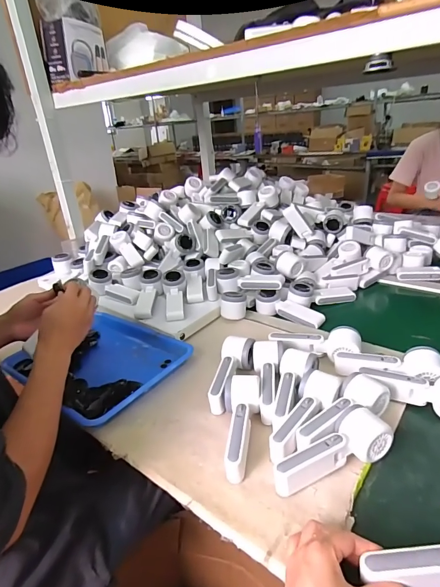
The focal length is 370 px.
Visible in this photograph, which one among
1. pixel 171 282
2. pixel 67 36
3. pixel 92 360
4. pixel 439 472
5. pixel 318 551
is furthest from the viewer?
pixel 67 36

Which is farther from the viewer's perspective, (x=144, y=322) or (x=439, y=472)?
(x=144, y=322)

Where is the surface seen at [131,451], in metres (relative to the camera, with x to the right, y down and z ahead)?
(-0.132, 0.235, 0.544)

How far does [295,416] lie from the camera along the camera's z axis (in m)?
0.51

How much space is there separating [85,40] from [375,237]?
1.01 meters

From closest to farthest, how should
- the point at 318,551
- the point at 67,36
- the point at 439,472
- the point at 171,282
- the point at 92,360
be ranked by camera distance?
the point at 318,551 < the point at 439,472 < the point at 92,360 < the point at 171,282 < the point at 67,36

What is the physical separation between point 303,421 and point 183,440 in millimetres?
184

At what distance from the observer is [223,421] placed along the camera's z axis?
1.901 ft

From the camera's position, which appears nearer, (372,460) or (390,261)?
(372,460)

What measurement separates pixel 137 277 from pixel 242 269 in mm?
274

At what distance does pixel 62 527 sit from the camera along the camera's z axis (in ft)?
1.76

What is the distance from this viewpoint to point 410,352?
24.18 inches

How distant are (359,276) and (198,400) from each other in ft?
1.81

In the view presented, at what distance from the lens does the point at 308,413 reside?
1.710 ft

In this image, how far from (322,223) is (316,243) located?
96 mm

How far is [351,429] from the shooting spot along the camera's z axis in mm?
487

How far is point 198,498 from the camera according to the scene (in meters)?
0.47

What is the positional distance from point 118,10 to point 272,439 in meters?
1.52

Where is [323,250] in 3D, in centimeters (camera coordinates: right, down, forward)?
(30.2, -12.5, 106.2)

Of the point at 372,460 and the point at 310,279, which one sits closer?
the point at 372,460

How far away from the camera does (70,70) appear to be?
1034mm

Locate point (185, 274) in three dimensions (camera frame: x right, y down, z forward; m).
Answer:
(-0.092, -0.049, 0.959)

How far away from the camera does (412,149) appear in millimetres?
1621
